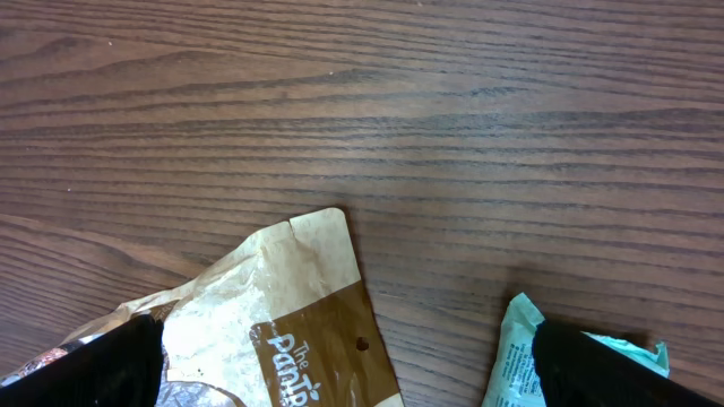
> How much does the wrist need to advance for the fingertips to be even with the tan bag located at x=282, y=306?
0.070 m.
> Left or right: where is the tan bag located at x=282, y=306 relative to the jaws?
Left.
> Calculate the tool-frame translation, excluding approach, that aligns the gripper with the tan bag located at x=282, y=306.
Left by 0.038 m, down by 0.050 m.
